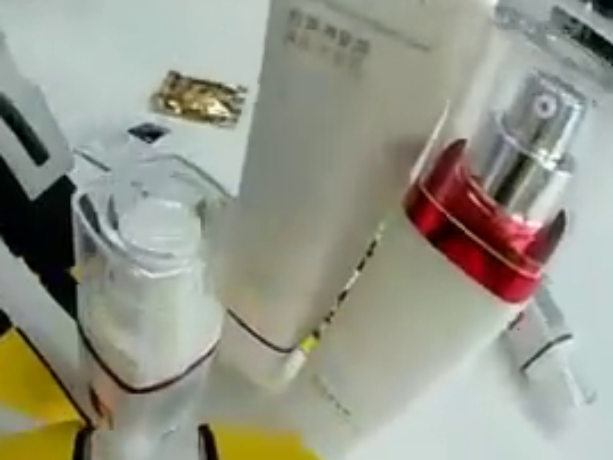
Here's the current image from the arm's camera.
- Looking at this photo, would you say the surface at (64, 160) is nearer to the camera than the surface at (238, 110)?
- Yes.
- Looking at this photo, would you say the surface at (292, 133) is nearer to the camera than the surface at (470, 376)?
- Yes.
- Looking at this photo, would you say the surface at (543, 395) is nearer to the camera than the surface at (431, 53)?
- No.
